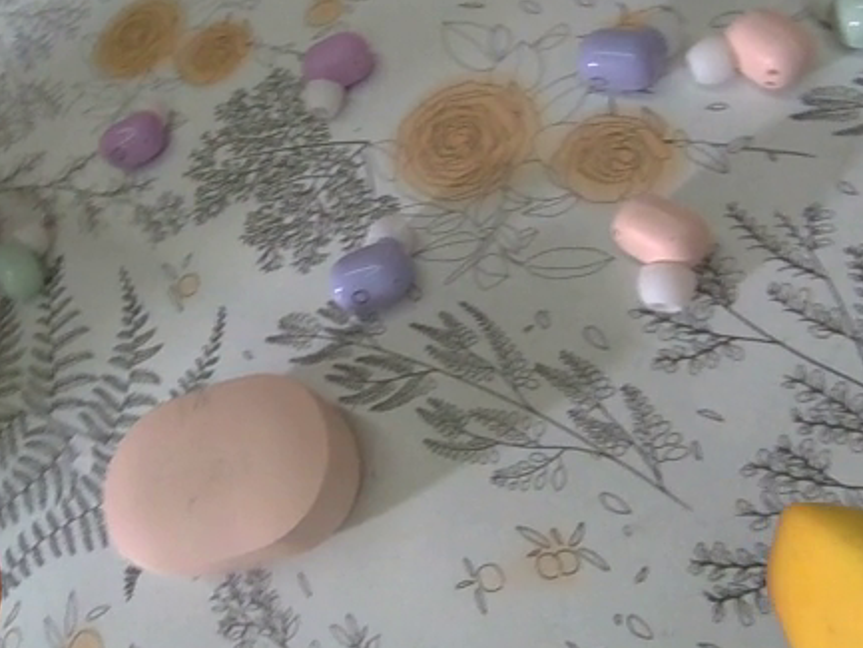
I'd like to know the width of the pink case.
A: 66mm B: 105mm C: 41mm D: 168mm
C
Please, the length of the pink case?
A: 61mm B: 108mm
A
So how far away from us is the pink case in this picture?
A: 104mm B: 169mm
B
